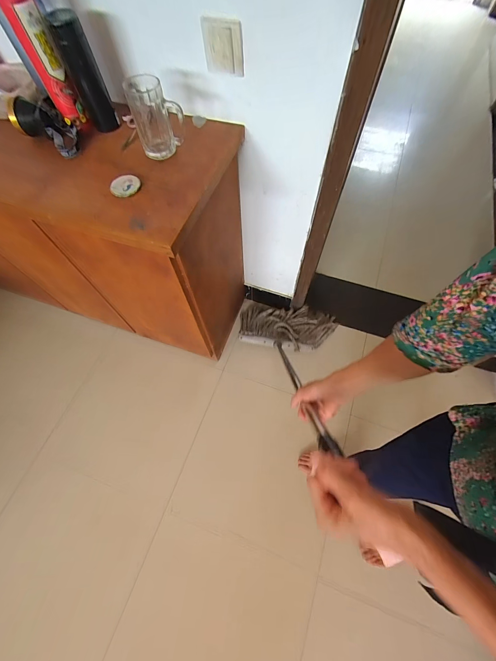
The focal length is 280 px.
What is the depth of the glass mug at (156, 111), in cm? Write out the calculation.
Opposite edges: (141, 73), (169, 158)
True size ≈ 20.3 cm
Size in pixels = √((169 − 141)² + (158 − 73)²) = 89 px
Distance = focal length × true size / size in pixels = 280 × 20.3 / 89 = 63.9 cm
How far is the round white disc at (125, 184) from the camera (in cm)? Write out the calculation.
Opposite edges: (109, 186), (141, 186)
True size ≈ 7.2 cm
Size in pixels = 141 − 109 = 32 px
Distance = focal length × true size / size in pixels = 280 × 7.2 / 32 = 63.0 cm
